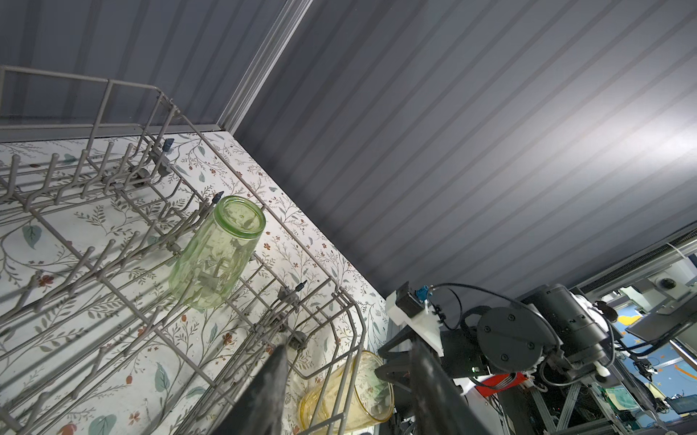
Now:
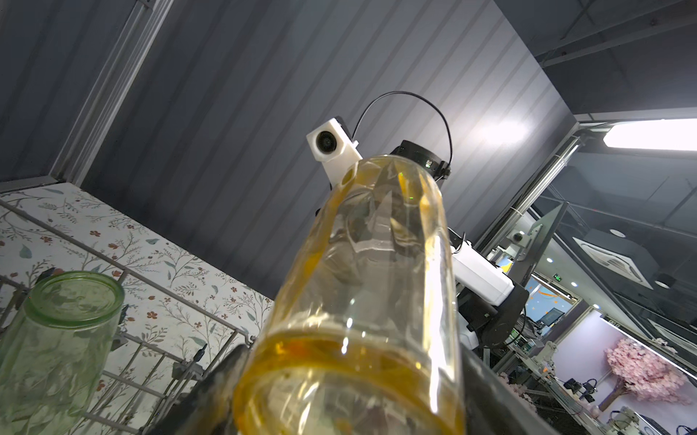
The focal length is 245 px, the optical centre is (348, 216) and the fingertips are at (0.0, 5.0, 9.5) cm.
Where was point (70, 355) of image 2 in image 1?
[226, 255]
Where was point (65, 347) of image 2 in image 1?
[224, 249]
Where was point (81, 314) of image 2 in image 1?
[240, 228]
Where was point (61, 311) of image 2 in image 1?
[231, 222]
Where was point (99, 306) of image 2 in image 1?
[249, 226]
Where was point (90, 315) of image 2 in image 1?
[244, 230]
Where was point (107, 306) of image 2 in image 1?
[254, 227]
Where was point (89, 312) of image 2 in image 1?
[243, 228]
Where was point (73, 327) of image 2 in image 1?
[236, 235]
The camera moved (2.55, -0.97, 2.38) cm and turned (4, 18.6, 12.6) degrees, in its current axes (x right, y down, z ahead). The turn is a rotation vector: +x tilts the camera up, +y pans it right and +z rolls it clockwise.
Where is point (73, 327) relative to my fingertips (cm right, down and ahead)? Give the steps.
Same point in image 1: (236, 235)
Lens distortion: small
Corrected for the turn = (236, 235) rotated by (-4, -18.6, -12.6) degrees = (128, 300)
Shift in x = 128 − 73 = 55 px
Pixels from centre = 128 − 348 = -220 px
Depth = (focal length × move right − pixels from centre × move ahead) / shift = (245 × 2.55 − (-220) × 2.38) / 55 = (624.75 − (-523.6)) / 55 = 1148.35 / 55 = 20.9 cm
Right of the camera ≈ -23.6 cm
Down from the camera ≈ 8.9 cm
From the fingertips = (right, down, depth) − fingertips = (-23.6, 8.9, 20.9) − (0.0, 5.0, 9.5) = (-23.6, 3.9, 11.4) cm
Would closing now pinch that exact spot? no
